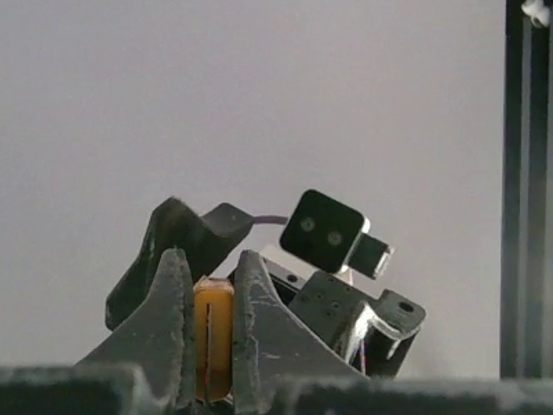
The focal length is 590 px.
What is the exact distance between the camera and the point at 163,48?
2.542ft

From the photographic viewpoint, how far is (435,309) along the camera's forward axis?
3.059 ft

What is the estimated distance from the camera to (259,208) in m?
0.834

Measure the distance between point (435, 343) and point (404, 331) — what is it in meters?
0.695

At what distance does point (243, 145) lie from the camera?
0.820 metres

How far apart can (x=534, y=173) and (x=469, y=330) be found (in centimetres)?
240.9

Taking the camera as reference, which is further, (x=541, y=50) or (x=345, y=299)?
(x=541, y=50)

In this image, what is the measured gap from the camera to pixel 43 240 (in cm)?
76.7

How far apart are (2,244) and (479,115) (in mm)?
702

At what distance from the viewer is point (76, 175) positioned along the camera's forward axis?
2.517 feet

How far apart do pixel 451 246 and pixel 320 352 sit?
0.877 m

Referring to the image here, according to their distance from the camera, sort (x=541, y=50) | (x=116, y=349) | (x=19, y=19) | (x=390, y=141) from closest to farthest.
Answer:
(x=116, y=349) → (x=19, y=19) → (x=390, y=141) → (x=541, y=50)

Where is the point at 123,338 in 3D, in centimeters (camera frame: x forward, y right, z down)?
(9.0, -2.4, 2.0)

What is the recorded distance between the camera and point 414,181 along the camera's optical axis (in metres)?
0.894

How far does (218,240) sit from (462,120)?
0.709 meters

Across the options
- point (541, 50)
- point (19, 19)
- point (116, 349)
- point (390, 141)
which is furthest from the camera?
point (541, 50)

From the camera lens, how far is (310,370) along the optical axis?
80 mm

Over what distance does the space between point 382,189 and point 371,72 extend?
0.170m

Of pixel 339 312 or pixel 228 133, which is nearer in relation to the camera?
pixel 339 312

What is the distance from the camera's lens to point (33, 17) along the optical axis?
72.6 centimetres

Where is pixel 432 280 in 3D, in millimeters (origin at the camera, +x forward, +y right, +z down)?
(926, 233, 110)

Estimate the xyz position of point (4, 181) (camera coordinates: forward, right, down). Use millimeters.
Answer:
(743, -355, -34)

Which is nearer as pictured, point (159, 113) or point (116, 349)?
point (116, 349)
